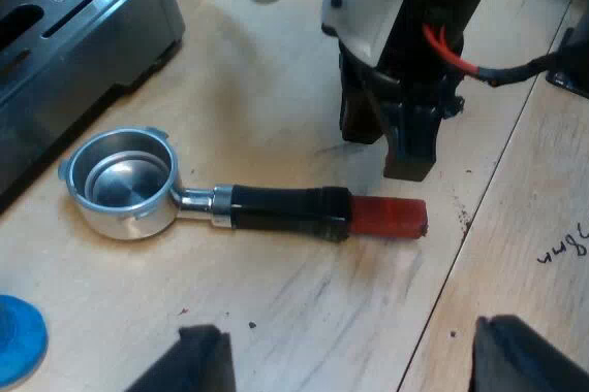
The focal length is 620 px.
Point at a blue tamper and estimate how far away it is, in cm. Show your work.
Pixel: (14, 343)
Opposite edges: (24, 300), (24, 380)
Span in pixels = 380 − 300 = 80 px
Actual span ≈ 4.0 cm
Distance = focal length × actual span / span in pixels = 620 × 4.0 / 80 = 31.0 cm
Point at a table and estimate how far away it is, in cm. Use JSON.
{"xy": [310, 316], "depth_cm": 35.7}
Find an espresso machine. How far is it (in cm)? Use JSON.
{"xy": [72, 27], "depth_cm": 38.2}
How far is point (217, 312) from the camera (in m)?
0.350
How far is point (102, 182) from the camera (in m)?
0.363
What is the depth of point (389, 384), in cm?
34.0
